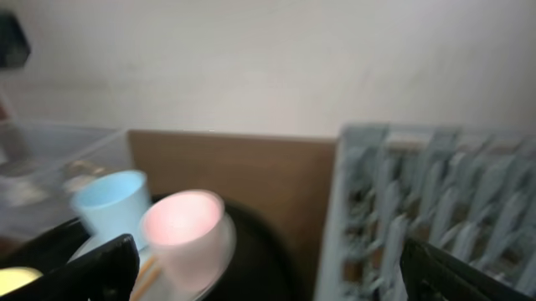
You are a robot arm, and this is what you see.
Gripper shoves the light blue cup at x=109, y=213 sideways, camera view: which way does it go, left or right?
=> Left
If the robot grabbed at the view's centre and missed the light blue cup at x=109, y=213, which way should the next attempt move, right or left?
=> Left
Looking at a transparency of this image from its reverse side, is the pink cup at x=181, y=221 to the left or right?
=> Right
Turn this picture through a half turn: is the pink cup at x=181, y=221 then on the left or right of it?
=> Right
